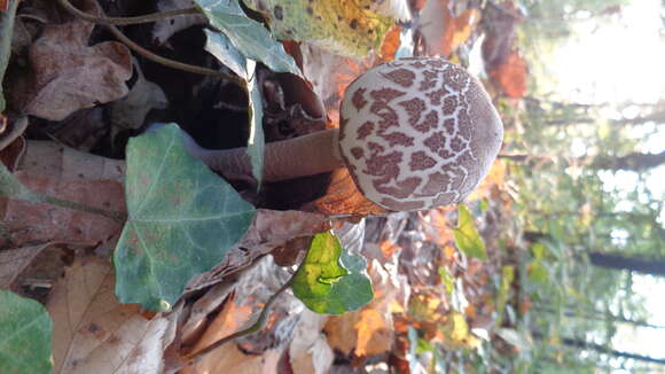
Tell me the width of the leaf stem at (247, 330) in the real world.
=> 2 millimeters
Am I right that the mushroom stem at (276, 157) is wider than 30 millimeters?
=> nope
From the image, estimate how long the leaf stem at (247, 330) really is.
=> 54 millimeters
